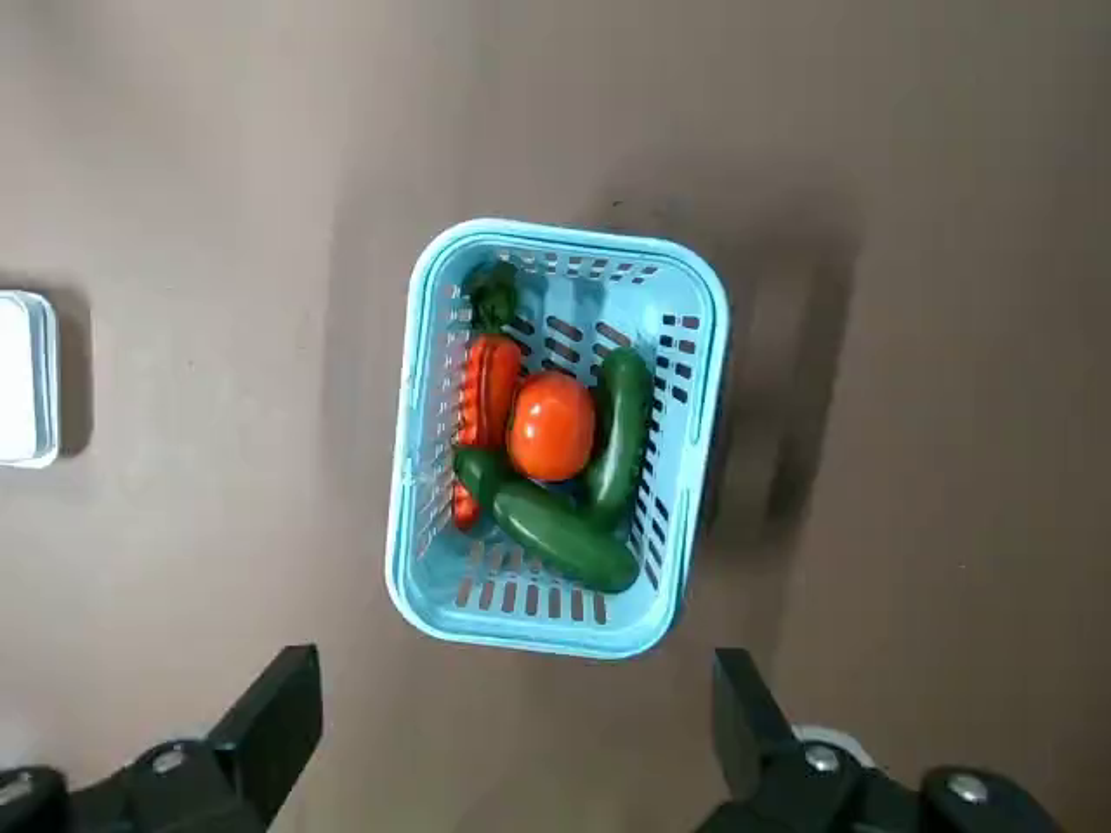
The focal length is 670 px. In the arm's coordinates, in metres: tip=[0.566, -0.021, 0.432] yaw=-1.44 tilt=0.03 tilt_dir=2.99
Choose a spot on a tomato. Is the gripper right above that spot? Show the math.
Tomato: at (551, 427)
Going straight down, the gripper lands at: (551, 426)
Offset right in the image ~ 0.000 m
Offset up in the image ~ -0.001 m
Image right, in the arm's axes = (cos(yaw), sin(yaw)) = (cos(-1.44), sin(-1.44)) = (0.130, -0.991)
Image up, in the arm's axes = (-sin(yaw), cos(yaw)) = (0.991, 0.130)
Move = offset right * image right + offset up * image up = 0.000 * (0.130, -0.991) + (-0.001) * (0.991, 0.130) = (-0.001, 0.000) m
Target = tip + move = (0.566, -0.021) + (-0.001, 0.000) = (0.565, -0.021) m
Distance to move = sqrt((-0.001)**2 + 0.000**2) = 0.001 m
Lined up (within 0.02 m)? 0.001 < 0.02, so yes
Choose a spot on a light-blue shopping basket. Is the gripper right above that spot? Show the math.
Light-blue shopping basket: at (688, 519)
Going straight down, the gripper lands at: (551, 426)
Offset right in the image ~ 0.090 m
Offset up in the image ~ -0.051 m
Image right, in the arm's axes = (cos(yaw), sin(yaw)) = (cos(-1.44), sin(-1.44)) = (0.130, -0.991)
Image up, in the arm's axes = (-sin(yaw), cos(yaw)) = (0.991, 0.130)
Move = offset right * image right + offset up * image up = 0.090 * (0.130, -0.991) + (-0.051) * (0.991, 0.130) = (-0.039, -0.096) m
Target = tip + move = (0.566, -0.021) + (-0.039, -0.096) = (0.527, -0.117) m
Distance to move = sqrt((-0.039)**2 + (-0.096)**2) = 0.104 m
Lined up (within 0.02 m)? 0.104 >= 0.02, so no
